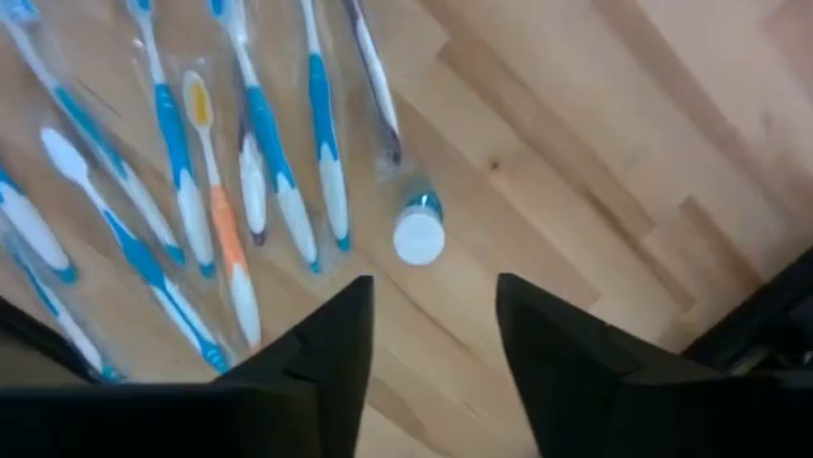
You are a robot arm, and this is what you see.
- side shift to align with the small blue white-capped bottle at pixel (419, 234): 0.004 m left.
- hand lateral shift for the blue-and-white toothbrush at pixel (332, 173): 0.055 m left.
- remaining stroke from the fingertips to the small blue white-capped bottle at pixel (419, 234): 0.069 m.
